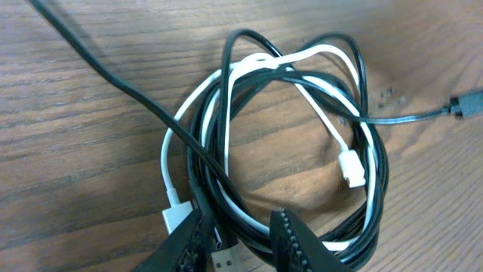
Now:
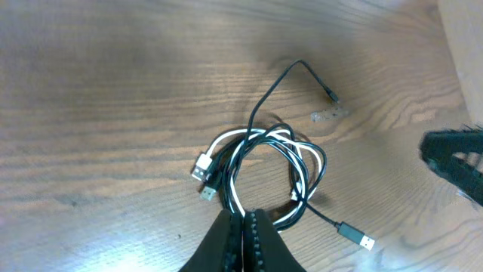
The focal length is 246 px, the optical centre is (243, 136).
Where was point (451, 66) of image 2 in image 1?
out of view
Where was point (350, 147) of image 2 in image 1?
[434, 163]
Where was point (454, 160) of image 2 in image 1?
moved
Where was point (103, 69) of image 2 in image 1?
out of view
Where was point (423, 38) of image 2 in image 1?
out of view
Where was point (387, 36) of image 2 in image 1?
out of view
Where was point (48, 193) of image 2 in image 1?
out of view
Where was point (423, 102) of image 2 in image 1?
out of view
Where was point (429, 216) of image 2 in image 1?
out of view
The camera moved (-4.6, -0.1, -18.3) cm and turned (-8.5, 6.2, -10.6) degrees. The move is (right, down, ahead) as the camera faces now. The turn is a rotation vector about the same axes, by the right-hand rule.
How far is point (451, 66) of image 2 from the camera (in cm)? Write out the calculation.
Match in image 1: out of view, so can't triangulate
Depth by eye ≈ 62.3 cm
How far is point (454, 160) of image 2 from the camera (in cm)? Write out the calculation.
Match in image 1: it moved, so can't triangulate
Depth by eye ≈ 13.0 cm
